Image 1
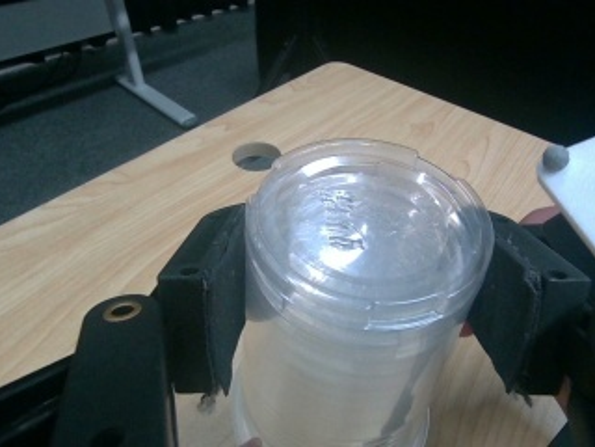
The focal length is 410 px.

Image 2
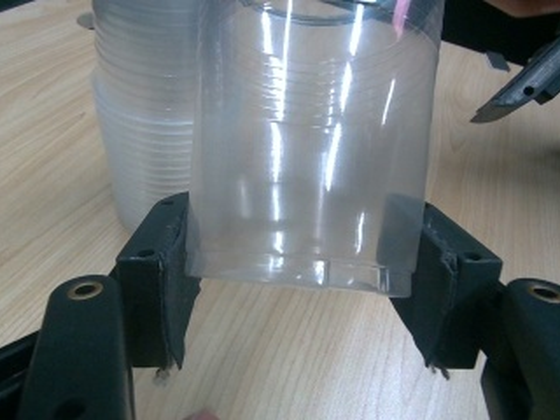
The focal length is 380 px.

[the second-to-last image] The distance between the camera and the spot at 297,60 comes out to 148 centimetres.
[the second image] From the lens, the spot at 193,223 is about 9 centimetres away.
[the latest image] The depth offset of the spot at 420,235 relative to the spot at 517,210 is -22 centimetres.
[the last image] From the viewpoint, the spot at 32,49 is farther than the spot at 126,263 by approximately 27 centimetres.
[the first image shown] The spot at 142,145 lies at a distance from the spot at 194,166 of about 114 centimetres.
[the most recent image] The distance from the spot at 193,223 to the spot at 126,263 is 2 centimetres.
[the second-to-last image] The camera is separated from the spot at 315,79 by 54 centimetres.
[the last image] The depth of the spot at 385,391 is 19 centimetres.
